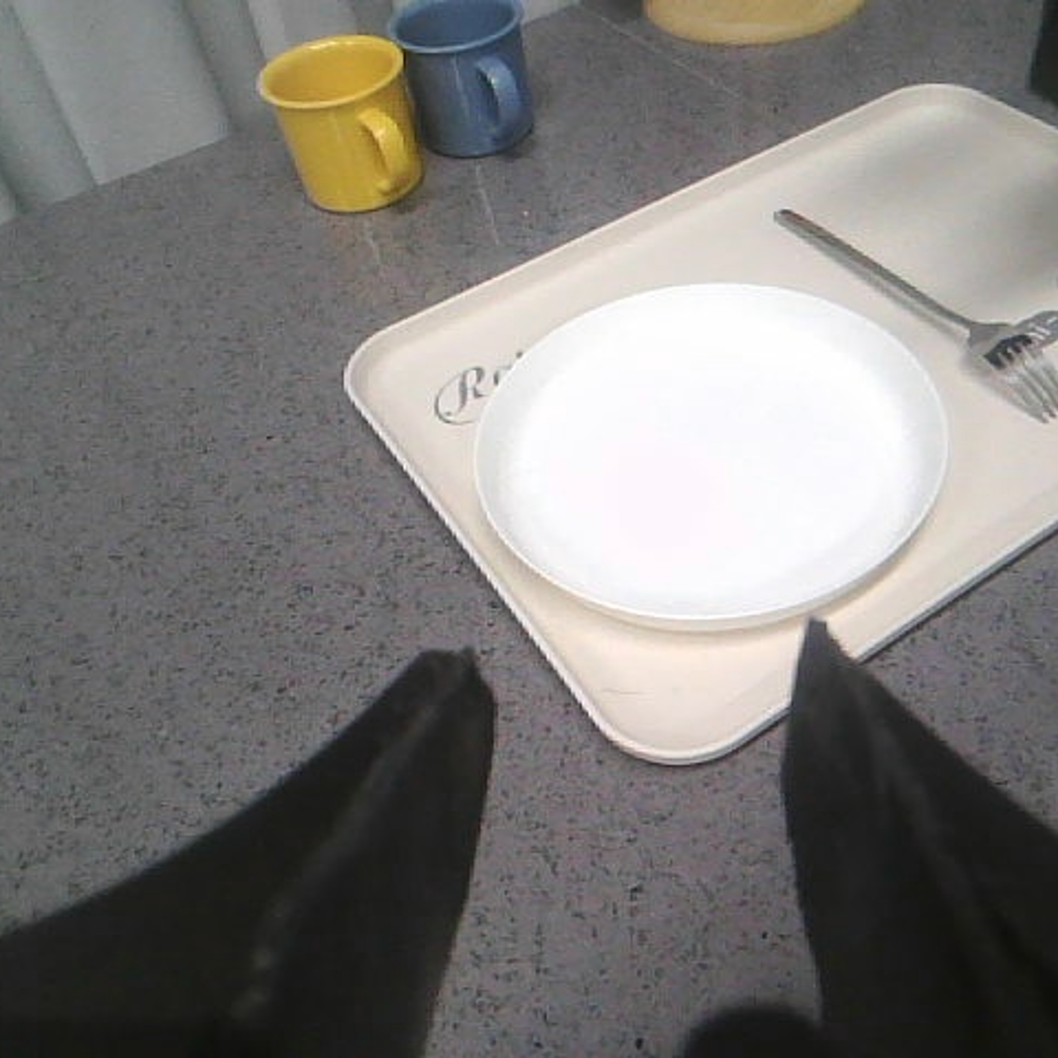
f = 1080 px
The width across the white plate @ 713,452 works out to 18.1 cm.
